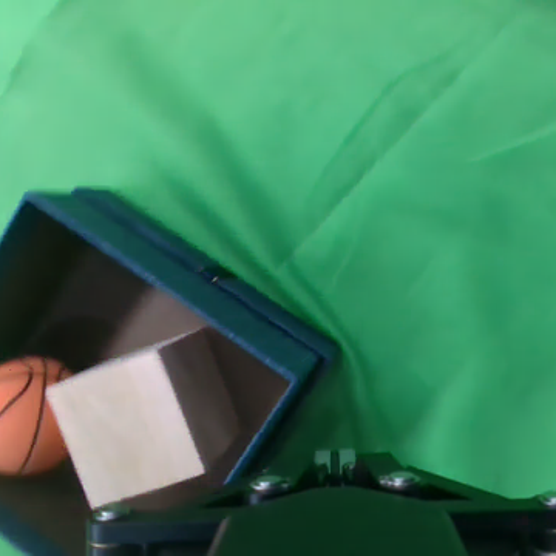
is a 4 cm opening between the fingers too small for the wooden block at (145,414)?
yes
Using the wooden block at (145,414) as the anchor, say whether the orange basketball at (8,427) is right or left of it in the image.
left
Camera stays still; the box at (98,286) moves. Right or left to be horizontally centred?
right
Judging by the image, which way, down or up, should the box at (98,286) go to reach the wooden block at (145,414)?
down
Taking the box at (98,286) as the starting point, is the orange basketball at (8,427) up or down in the frame?
down
